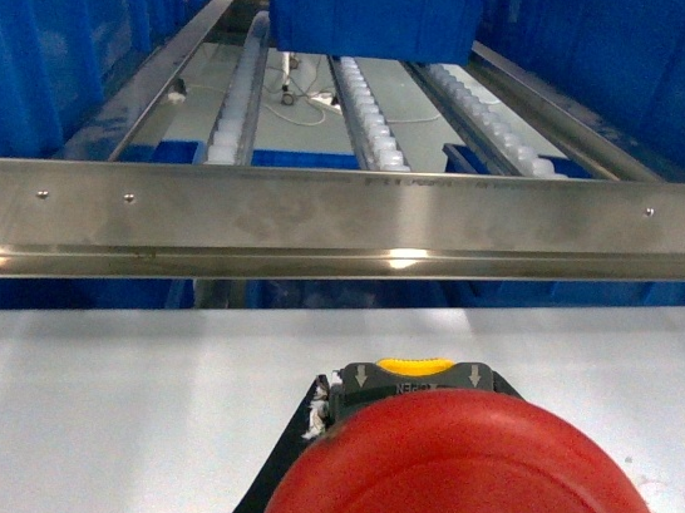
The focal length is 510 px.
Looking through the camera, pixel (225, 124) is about 20.3 in away.
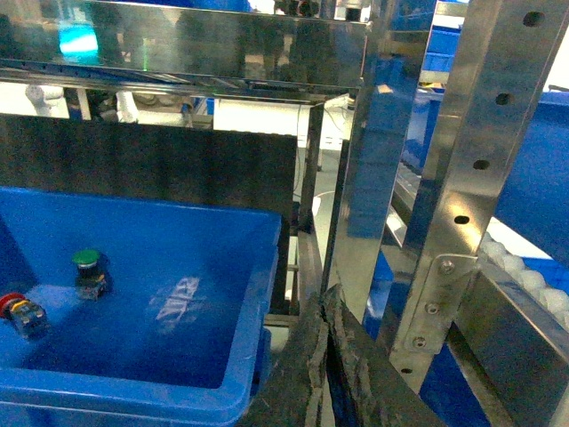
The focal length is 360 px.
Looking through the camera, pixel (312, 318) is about 3.3 in away.
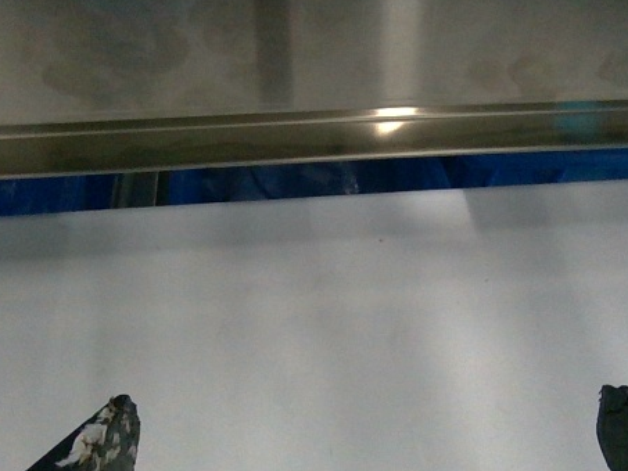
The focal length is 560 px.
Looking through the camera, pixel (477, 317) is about 12.9 in away.
